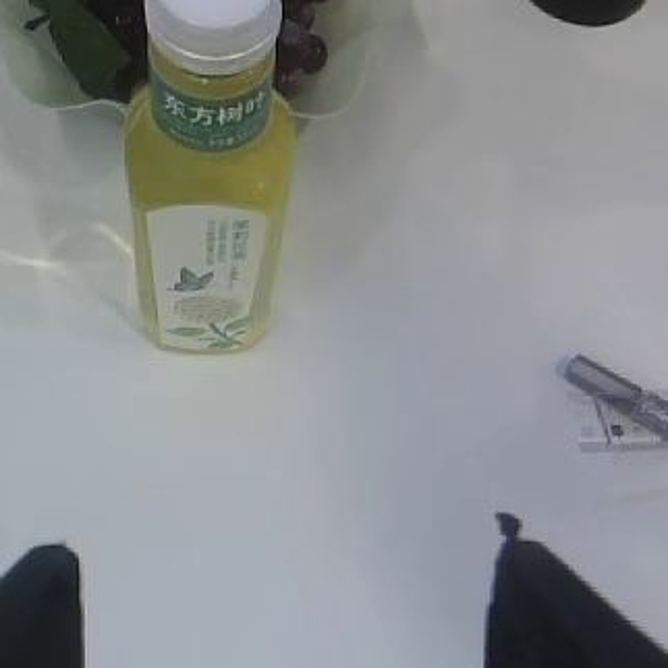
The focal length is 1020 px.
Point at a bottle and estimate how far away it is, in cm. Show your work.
Location: (208, 142)
Edge pixels: (125, 141), (293, 141)
Span in the image = 293 - 125 = 168 px
Real span ~ 5.8 cm
Depth = focal length * real span / span in the image = 1020 * 5.8 / 168 = 35.2 cm
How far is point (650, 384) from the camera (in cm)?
48.2
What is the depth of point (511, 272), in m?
0.502
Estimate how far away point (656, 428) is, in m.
0.466
